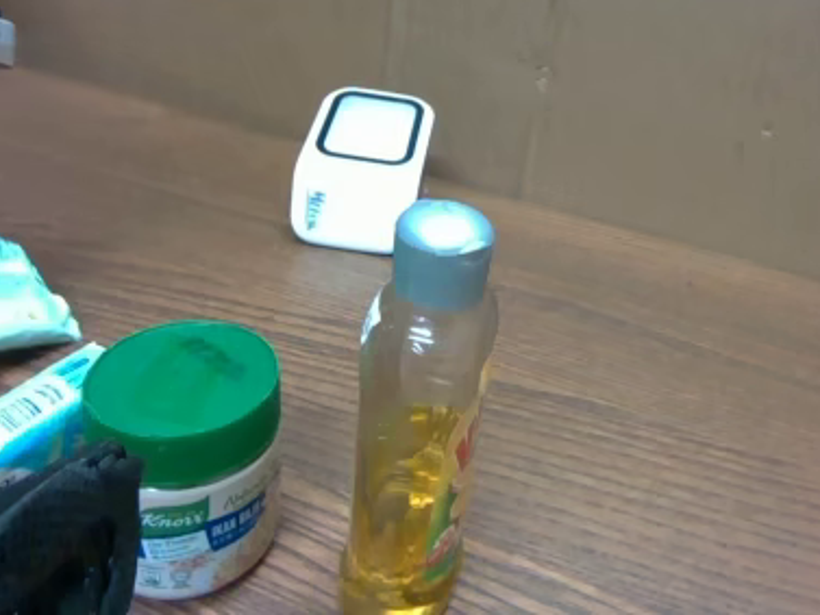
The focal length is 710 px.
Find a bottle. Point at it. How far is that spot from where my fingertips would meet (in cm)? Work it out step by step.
Where the fingertips would meet: pixel (509, 479), depth ≈ 9.5 cm
Bottle: pixel (433, 314), depth ≈ 21.7 cm
Forward = object depth - fingertip depth = 21.7 - 9.5 = 12.2 cm
Right of the fingertips ≈ -2.3 cm
Down from the fingertips ≈ -0.6 cm
Distance = sqrt(forward^2 + right^2 + down^2) = sqrt(12.2^2 + (-2.3)^2 + (-0.6)^2) = 12.4 cm
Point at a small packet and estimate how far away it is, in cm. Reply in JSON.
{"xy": [22, 431], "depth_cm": 25.9}
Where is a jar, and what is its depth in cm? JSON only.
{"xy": [181, 387], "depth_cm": 24.7}
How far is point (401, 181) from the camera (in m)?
0.51
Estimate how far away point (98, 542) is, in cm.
8.6
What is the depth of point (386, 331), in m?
0.22
